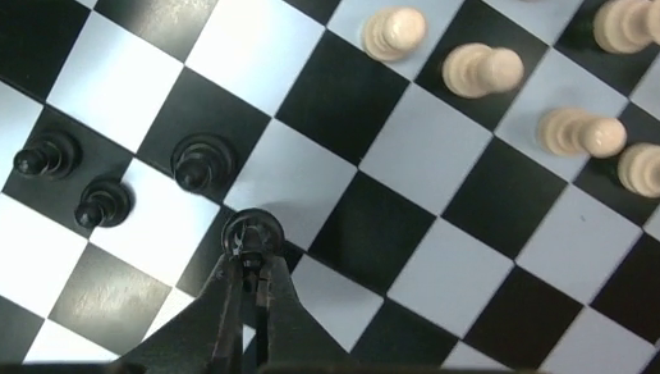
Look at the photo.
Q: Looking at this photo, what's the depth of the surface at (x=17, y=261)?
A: ~169 mm
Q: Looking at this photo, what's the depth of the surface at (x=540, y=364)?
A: ~199 mm
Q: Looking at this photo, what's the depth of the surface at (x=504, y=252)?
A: ~189 mm
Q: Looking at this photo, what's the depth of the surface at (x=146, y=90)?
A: ~164 mm
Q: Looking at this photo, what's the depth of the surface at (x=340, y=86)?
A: ~171 mm
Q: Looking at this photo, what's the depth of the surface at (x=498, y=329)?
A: ~194 mm
